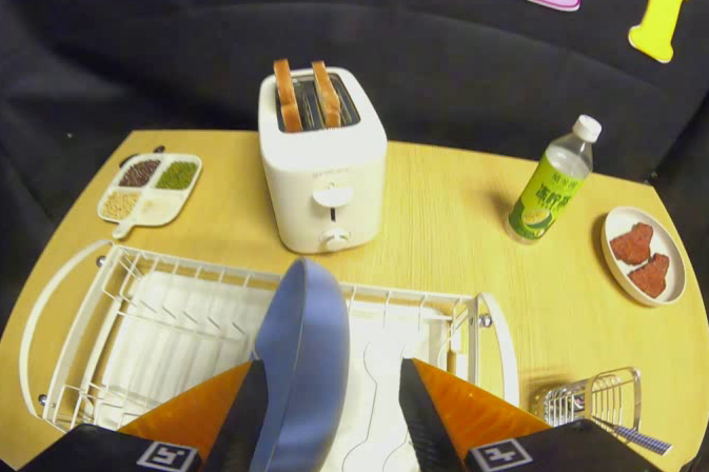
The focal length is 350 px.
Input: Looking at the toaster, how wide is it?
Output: Approx. 4.4 inches.
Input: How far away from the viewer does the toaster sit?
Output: Approx. 11.6 inches.
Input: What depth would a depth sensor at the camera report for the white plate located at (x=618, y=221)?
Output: Approx. 17.1 inches.
